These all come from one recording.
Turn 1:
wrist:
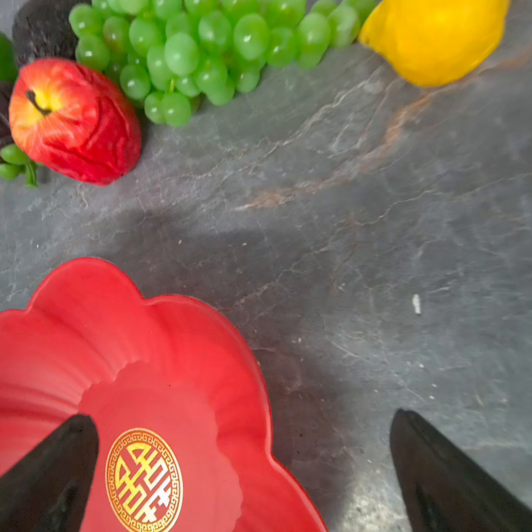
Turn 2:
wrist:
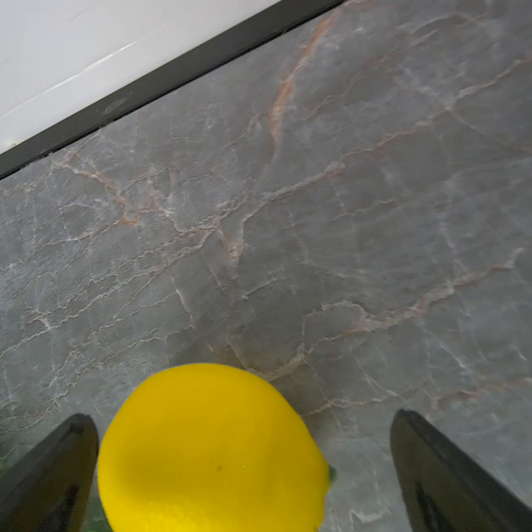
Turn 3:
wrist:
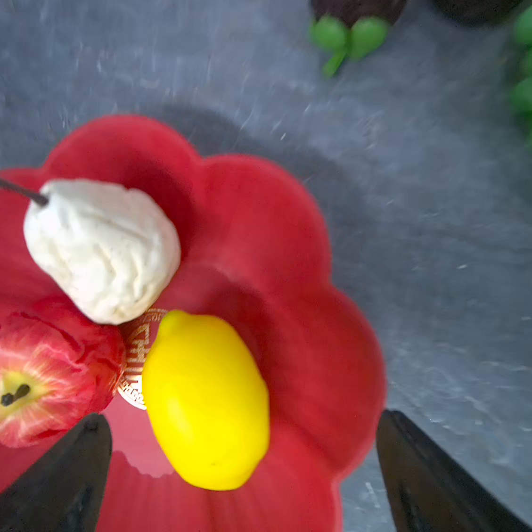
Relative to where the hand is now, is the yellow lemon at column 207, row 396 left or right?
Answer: Left.
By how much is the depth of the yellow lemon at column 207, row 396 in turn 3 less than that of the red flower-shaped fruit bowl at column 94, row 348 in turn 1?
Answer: 2.7 inches.
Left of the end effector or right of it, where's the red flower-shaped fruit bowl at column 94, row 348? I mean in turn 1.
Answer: Left.
